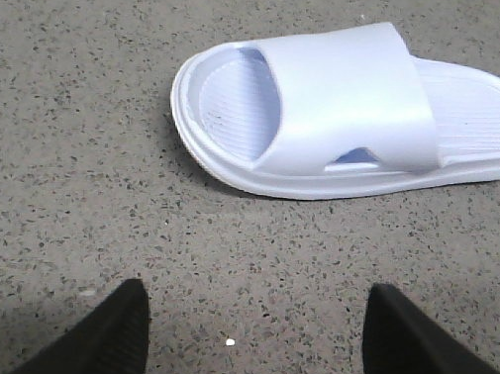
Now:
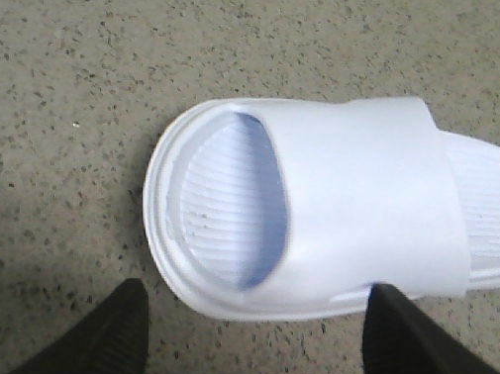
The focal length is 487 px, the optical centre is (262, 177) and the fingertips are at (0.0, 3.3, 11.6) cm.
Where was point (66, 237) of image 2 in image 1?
[120, 143]
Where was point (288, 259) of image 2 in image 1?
[283, 130]
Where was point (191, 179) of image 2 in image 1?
[207, 93]
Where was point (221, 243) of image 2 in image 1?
[234, 135]
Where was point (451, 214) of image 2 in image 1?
[417, 100]
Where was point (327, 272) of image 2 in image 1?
[316, 139]
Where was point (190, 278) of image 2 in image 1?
[210, 149]
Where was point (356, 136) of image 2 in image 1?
[334, 48]
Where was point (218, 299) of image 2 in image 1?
[233, 164]
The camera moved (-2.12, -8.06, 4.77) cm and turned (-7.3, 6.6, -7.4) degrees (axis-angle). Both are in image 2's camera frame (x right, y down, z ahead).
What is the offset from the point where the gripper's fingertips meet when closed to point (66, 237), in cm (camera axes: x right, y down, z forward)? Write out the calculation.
In image 1: (120, 143)
Lens distortion: small
Without the rotation = (120, 143) rotated by (7.3, -6.6, 7.4) degrees = (63, 54)
Disparity in y = 54 − 237 = -183 px
Pixels from centre = 54 − 177 = -123 px
Depth = (focal length × move down − pixels from centre × move ahead) ÷ disparity = (487 × (-8.06) − (-123) × 4.77) ÷ (-183) = (-3925.22 − (-586.71)) ÷ (-183) = -3338.51 ÷ (-183) = 18.2 cm
Right of the camera = (x − centre x) × depth ÷ focal length = (66 − 262) × 18.2 ÷ 487 = -7.3 cm
Down from the camera = (y − centre y) × depth ÷ focal length = (237 − 177) × 18.2 ÷ 487 = 2.2 cm
Offset = (right, down, depth) − fingertips = (-7.3, 2.2, 18.2) − (0.0, 3.3, 11.6) = (-7.3, -1.1, 6.6) cm
Between the fingers? no
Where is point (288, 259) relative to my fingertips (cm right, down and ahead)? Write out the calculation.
In image 1: (283, 130)
Lens distortion: small
Without the rotation = (283, 130) rotated by (7.3, -6.6, 7.4) degrees = (237, 66)
Disparity in y = 66 − 259 = -193 px
Pixels from centre = 66 − 177 = -111 px
Depth = (focal length × move down − pixels from centre × move ahead) ÷ disparity = (487 × (-8.06) − (-111) × 4.77) ÷ (-193) = (-3925.22 − (-529.47)) ÷ (-193) = -3395.75 ÷ (-193) = 17.6 cm
Right of the camera = (x − centre x) × depth ÷ focal length = (288 − 262) × 17.6 ÷ 487 = 0.9 cm
Down from the camera = (y − centre y) × depth ÷ focal length = (259 − 177) × 17.6 ÷ 487 = 3.0 cm
Offset = (right, down, depth) − fingertips = (0.9, 3.0, 17.6) − (0.0, 3.3, 11.6) = (0.9, -0.3, 6.0) cm
Between the fingers? no
